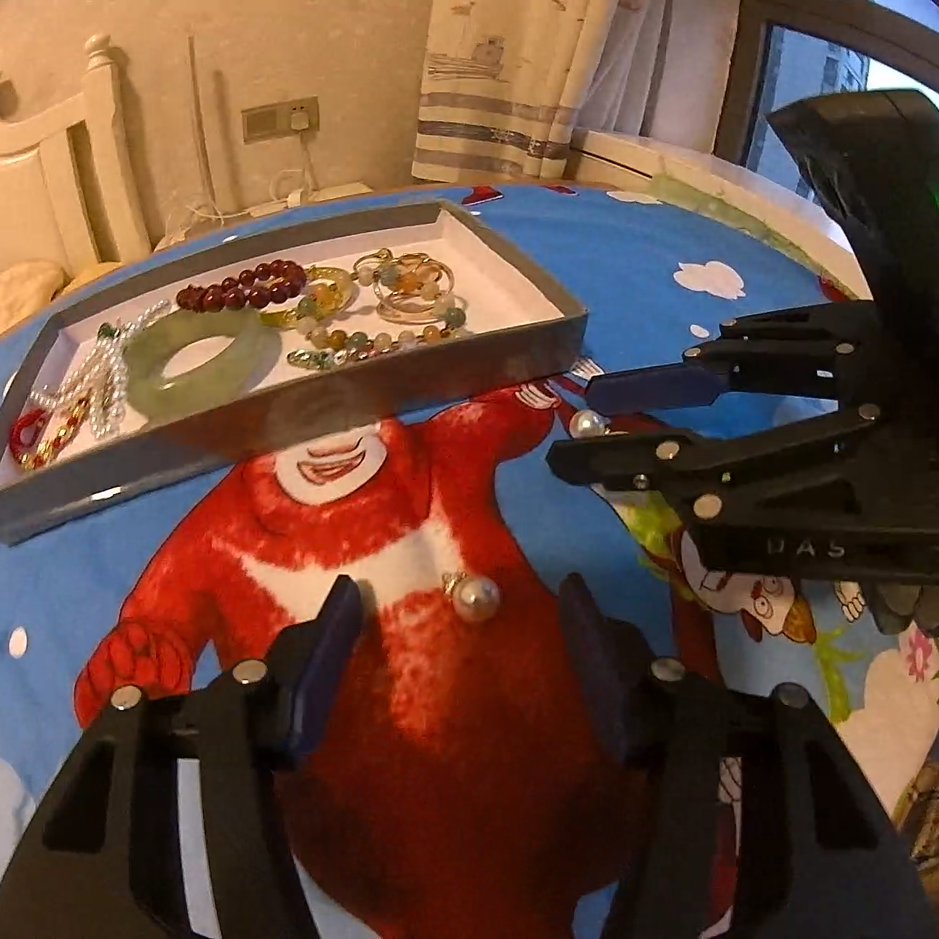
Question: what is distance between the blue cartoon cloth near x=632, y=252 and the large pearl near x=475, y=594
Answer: about 31.0 centimetres

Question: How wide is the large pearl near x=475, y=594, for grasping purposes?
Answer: about 1.3 centimetres

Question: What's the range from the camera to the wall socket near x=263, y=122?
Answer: about 67.7 centimetres

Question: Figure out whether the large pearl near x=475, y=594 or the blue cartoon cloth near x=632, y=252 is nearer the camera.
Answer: the large pearl

